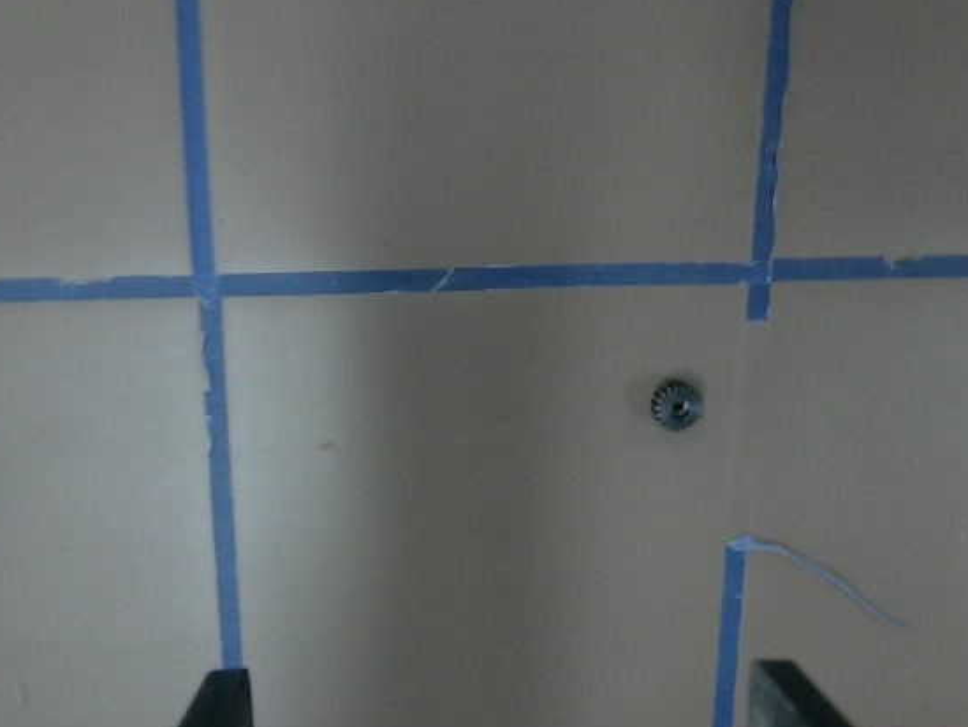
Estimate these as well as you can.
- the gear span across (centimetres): 2
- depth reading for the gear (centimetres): 37
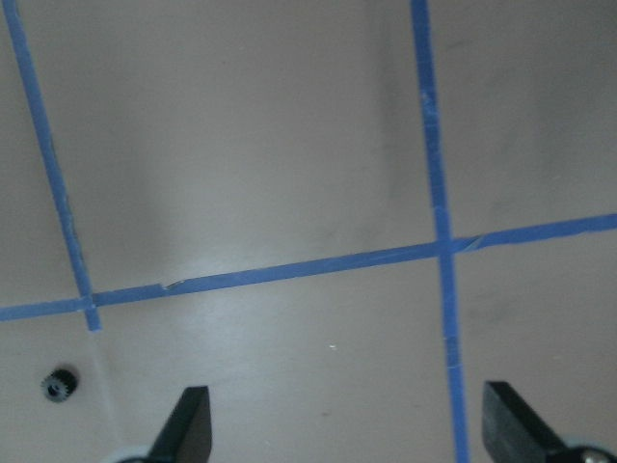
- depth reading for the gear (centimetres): 32
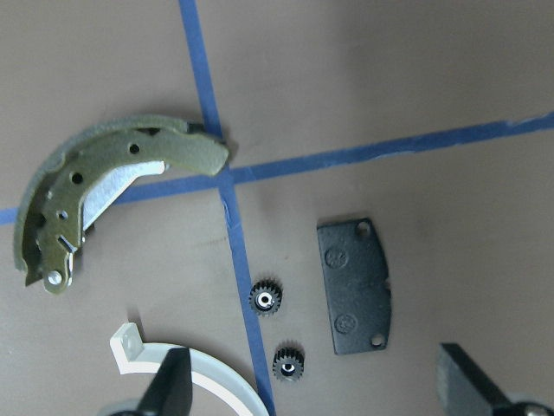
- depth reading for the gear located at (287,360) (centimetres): 27
